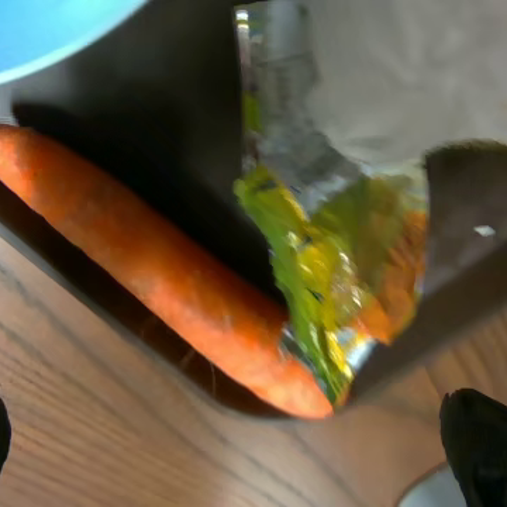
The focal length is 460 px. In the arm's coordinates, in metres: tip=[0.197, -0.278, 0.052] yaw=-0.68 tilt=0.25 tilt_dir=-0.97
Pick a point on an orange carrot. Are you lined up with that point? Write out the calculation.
Orange carrot: pixel (204, 302)
Where the gripper would land: (192, 315)
Offset right in the picture ≈ 0.003 m
Offset up in the picture ≈ 0.004 m
Picture right, in the arm's axes = (cos(yaw), sin(yaw)) = (cos(-0.68), sin(-0.68)) = (0.778, -0.629)
Picture up, in the arm's axes = (-sin(yaw), cos(yaw)) = (0.629, 0.778)
Move = offset right × picture right + offset up × picture up = 0.003 × (0.778, -0.629) + 0.004 × (0.629, 0.778) = (0.005, 0.001) m
New position = tip + move = (0.197, -0.278) + (0.005, 0.001) = (0.202, -0.277) m
Distance to move = √(0.005² + 0.001²) = 0.005 m
Lined up (within 0.02 m)? 0.005 < 0.02, so yes
